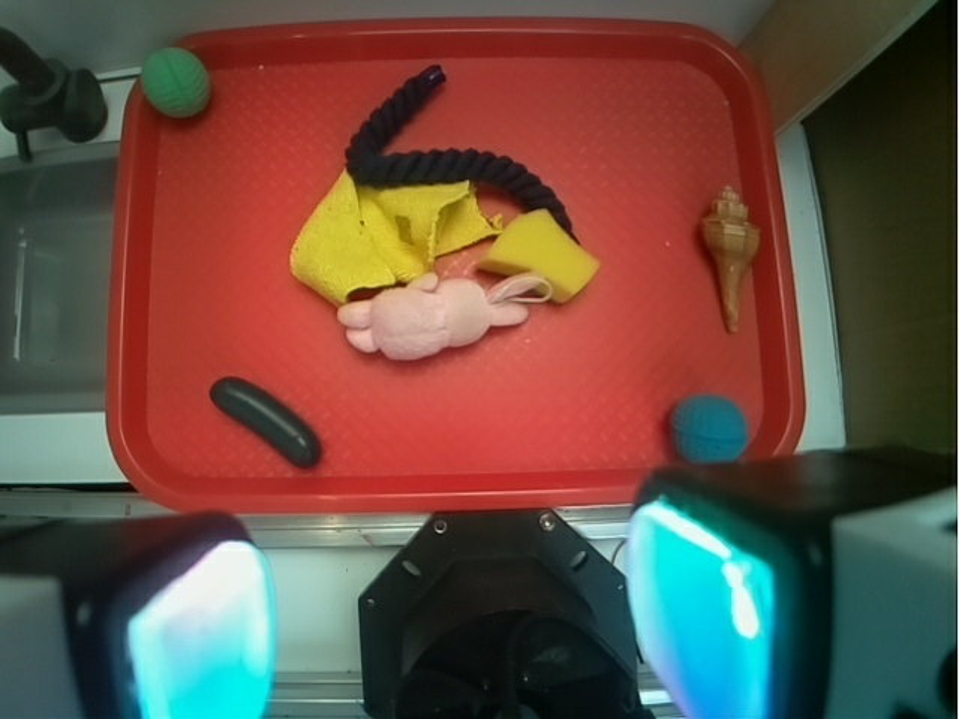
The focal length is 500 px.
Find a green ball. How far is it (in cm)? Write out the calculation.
Location: (176, 81)
Endpoints: (175, 47), (175, 117)
Size in pixels = 117 − 47 = 70 px
Actual size ≈ 4.1 cm
Distance from the camera = focal length × actual size ÷ size in pixels = 500 × 4.1 ÷ 70 = 29.3 cm
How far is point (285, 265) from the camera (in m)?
0.295
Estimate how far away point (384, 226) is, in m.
0.287
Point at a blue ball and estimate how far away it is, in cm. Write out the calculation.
Location: (706, 427)
Endpoints: (670, 428), (748, 428)
Size in pixels = 748 − 670 = 78 px
Actual size ≈ 4.0 cm
Distance from the camera = focal length × actual size ÷ size in pixels = 500 × 4.0 ÷ 78 = 25.6 cm
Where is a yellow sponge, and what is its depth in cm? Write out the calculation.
Location: (541, 255)
Endpoints: (502, 232), (580, 291)
Size in pixels = √((580 − 502)² + (291 − 232)²) = 98 px
Actual size ≈ 5.3 cm
Distance from the camera = focal length × actual size ÷ size in pixels = 500 × 5.3 ÷ 98 = 27.0 cm
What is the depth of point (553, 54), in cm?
30.9
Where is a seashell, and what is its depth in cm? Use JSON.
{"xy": [731, 246], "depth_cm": 27.9}
